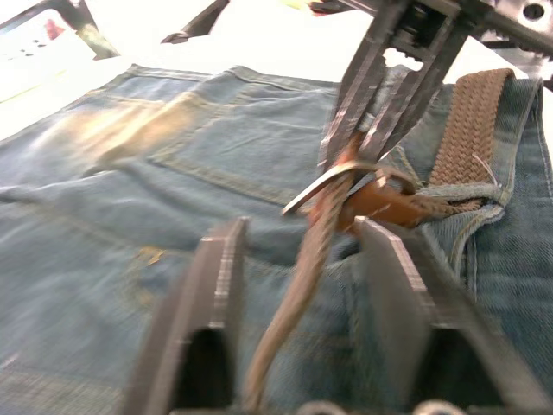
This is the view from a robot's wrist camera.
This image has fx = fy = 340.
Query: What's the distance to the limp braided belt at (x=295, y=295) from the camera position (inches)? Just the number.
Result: 4
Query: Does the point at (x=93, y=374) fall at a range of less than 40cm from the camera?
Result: yes
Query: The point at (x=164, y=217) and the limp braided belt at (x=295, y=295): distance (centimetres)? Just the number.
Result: 14
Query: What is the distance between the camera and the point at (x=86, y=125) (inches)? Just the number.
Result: 14
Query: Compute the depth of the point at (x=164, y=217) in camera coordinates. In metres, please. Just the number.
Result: 0.21
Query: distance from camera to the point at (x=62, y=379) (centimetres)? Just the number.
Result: 15
